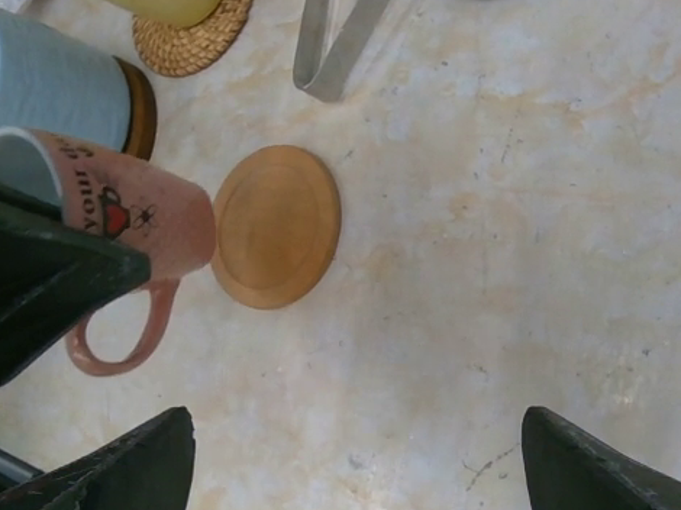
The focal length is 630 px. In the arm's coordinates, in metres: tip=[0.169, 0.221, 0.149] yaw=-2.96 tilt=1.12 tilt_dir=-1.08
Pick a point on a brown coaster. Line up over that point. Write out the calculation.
Brown coaster: at (180, 52)
Spot straight below the gripper: (534, 427)
Gap right in the image ≈ -0.210 m
Gap up in the image ≈ 0.233 m
Image right, in the arm's axes = (cos(yaw), sin(yaw)) = (cos(-2.96), sin(-2.96)) = (-0.984, -0.181)
Image up, in the arm's axes = (-sin(yaw), cos(yaw)) = (0.181, -0.984)
Move = gap right · image right + gap up · image up = -0.210 · (-0.984, -0.181) + 0.233 · (0.181, -0.984) = (0.249, -0.191) m
Target = tip + move = (0.169, 0.221) + (0.249, -0.191) = (0.418, 0.030) m
Distance to move = √(0.249² + (-0.191)²) = 0.314 m
Already lined up (within 0.02 m)? 0.314 ≥ 0.02, so no
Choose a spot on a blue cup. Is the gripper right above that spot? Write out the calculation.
Blue cup: at (5, 74)
Spot straight below the gripper: (534, 427)
Gap right in the image ≈ -0.249 m
Gap up in the image ≈ 0.186 m
Image right, in the arm's axes = (cos(yaw), sin(yaw)) = (cos(-2.96), sin(-2.96)) = (-0.984, -0.181)
Image up, in the arm's axes = (-sin(yaw), cos(yaw)) = (0.181, -0.984)
Move = gap right · image right + gap up · image up = -0.249 · (-0.984, -0.181) + 0.186 · (0.181, -0.984) = (0.279, -0.138) m
Target = tip + move = (0.169, 0.221) + (0.279, -0.138) = (0.448, 0.083) m
Distance to move = √(0.279² + (-0.138)²) = 0.311 m
Lined up (within 0.02 m)? 0.311 ≥ 0.02, so no
